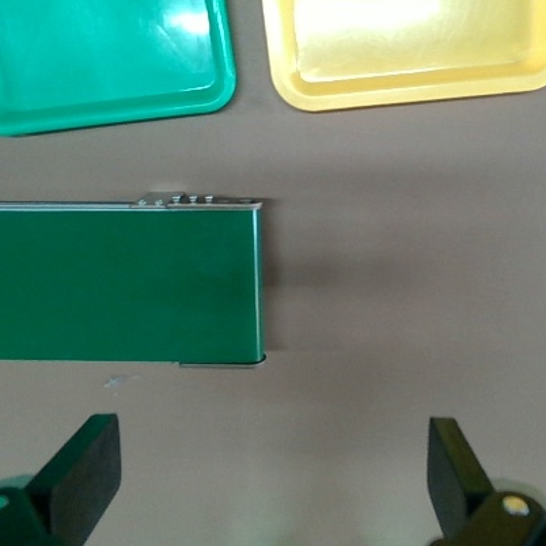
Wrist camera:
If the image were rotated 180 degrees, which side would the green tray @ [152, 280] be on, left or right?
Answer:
Right.
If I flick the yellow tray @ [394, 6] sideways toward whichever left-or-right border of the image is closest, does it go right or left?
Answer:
Right.
